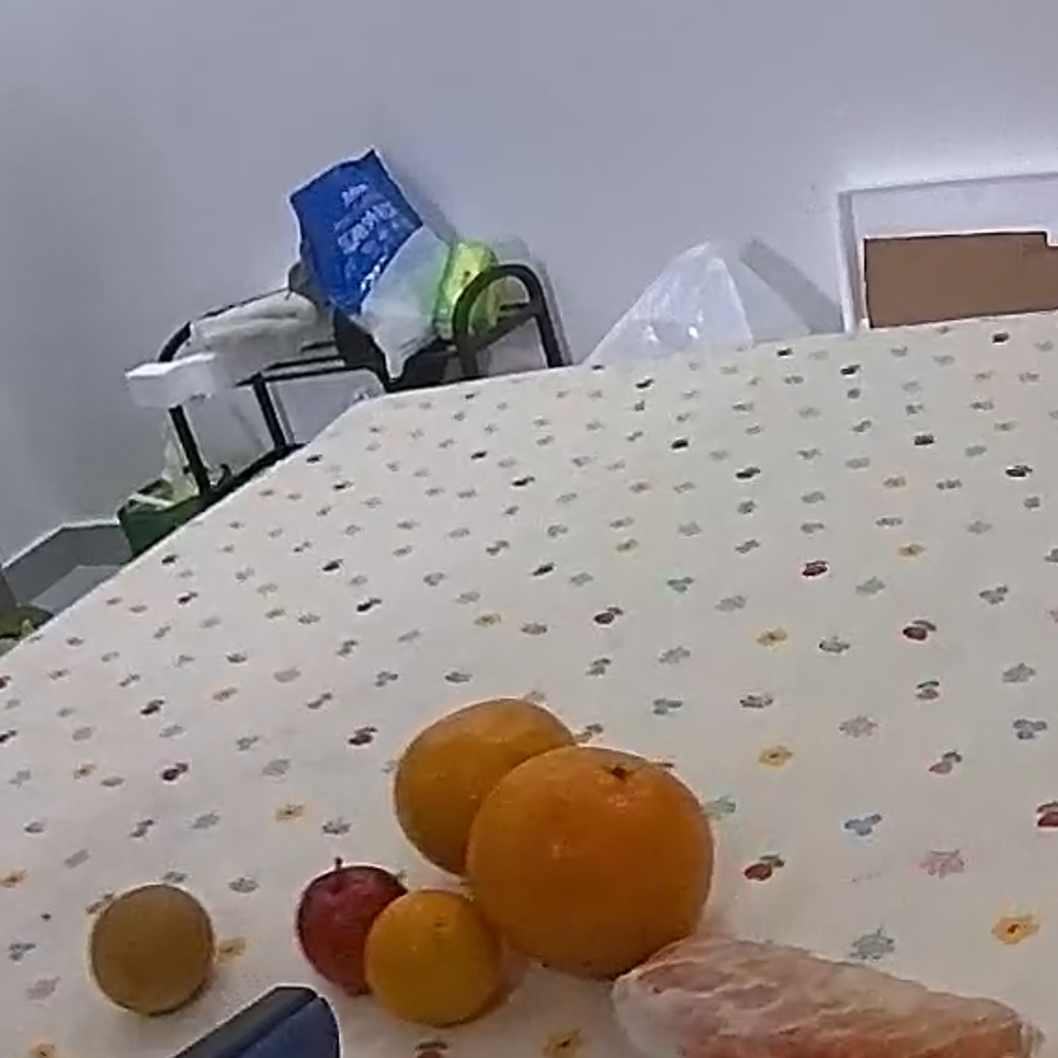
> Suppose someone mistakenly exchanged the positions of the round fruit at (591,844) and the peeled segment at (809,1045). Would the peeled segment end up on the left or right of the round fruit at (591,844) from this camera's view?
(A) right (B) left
(B) left
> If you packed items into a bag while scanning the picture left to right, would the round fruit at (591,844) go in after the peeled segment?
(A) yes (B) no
(B) no
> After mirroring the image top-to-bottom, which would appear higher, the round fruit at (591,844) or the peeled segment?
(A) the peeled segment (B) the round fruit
(A) the peeled segment
